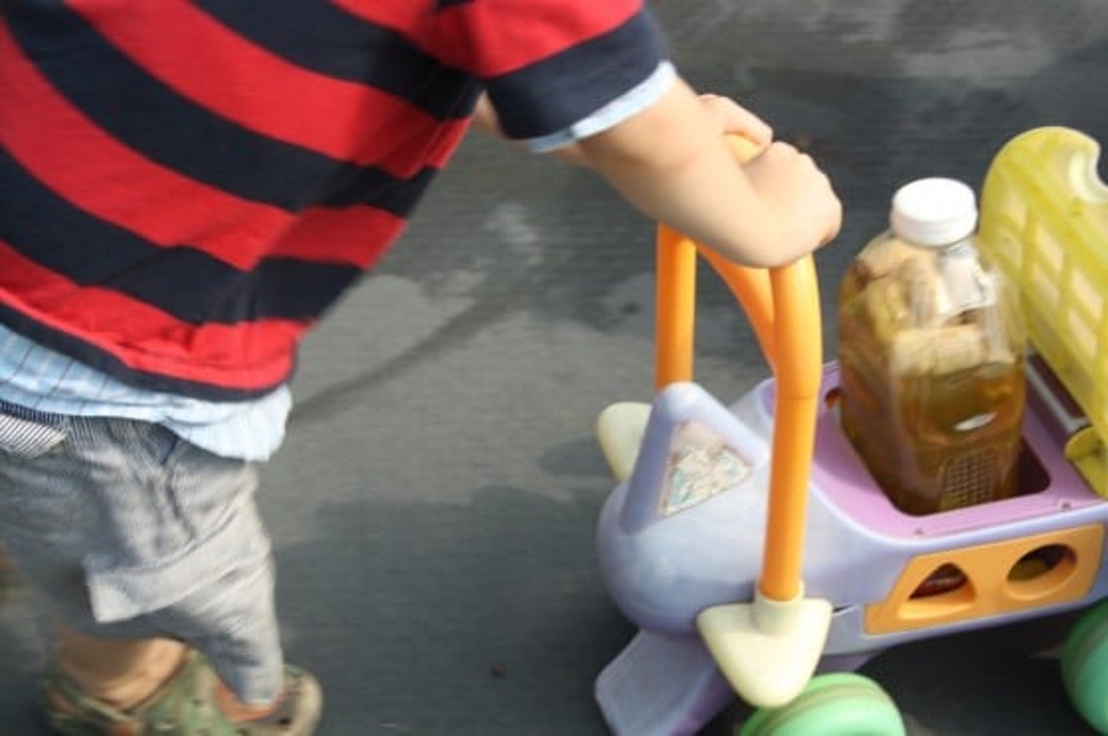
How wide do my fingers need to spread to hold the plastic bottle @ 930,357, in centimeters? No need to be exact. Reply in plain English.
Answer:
To fit around the plastic bottle @ 930,357, the fingers should spread 9 cm.
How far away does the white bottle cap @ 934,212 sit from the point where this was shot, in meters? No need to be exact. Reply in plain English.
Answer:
The distance between the lens and the white bottle cap @ 934,212 is 1.20 m.
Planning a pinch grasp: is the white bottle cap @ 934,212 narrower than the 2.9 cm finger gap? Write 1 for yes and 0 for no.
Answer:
0
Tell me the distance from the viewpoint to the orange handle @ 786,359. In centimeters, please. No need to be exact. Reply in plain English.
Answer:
In this image, the depth of the orange handle @ 786,359 is roughly 115 cm.
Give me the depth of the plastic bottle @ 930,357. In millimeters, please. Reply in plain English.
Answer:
The plastic bottle @ 930,357 sits 1232 mm from the camera.
